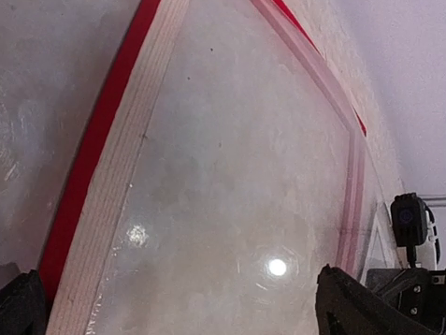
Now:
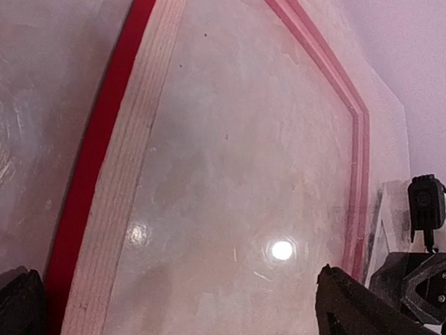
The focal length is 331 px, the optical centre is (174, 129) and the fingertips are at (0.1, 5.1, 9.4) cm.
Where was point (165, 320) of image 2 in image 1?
[154, 317]
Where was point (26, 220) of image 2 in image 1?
[28, 219]
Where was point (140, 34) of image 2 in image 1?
[138, 47]
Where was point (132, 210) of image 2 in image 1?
[122, 212]
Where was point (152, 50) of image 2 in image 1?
[149, 62]
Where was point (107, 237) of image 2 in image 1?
[97, 236]
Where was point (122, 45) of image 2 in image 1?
[121, 58]
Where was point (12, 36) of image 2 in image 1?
[17, 49]
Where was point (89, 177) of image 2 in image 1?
[82, 180]
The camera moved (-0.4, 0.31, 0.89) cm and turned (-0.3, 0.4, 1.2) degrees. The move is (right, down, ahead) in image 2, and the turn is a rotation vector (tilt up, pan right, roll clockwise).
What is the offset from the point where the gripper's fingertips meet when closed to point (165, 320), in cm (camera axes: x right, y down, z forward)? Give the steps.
Same point in image 1: (154, 317)
Lens distortion: too large to triangulate
Depth by eye ≈ 13.7 cm
Right of the camera ≈ -0.4 cm
Down from the camera ≈ 8.9 cm
Offset = (right, down, depth) − fingertips = (-0.4, 8.9, 13.7) − (0.1, 5.1, 9.4) = (-0.5, 3.8, 4.3) cm
If I closed now, would that point be between the fingertips? no
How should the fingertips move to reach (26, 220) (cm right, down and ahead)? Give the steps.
Same point in image 1: (28, 219)
Lens distortion: too large to triangulate
Depth by eye ≈ 10.2 cm
Right of the camera ≈ -5.0 cm
Down from the camera ≈ 3.1 cm
Offset = (right, down, depth) − fingertips = (-5.0, 3.1, 10.2) − (0.1, 5.1, 9.4) = (-5.1, -2.0, 0.8) cm
If I closed now, would that point be between the fingertips? no
